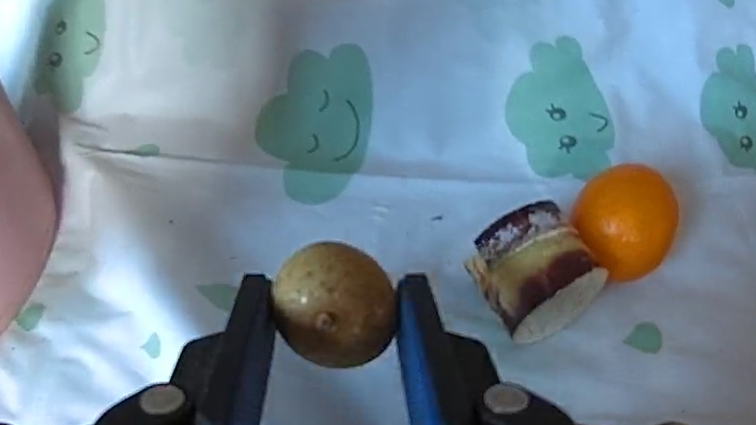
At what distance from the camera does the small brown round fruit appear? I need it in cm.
10.4
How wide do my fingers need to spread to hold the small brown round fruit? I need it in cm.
2.4
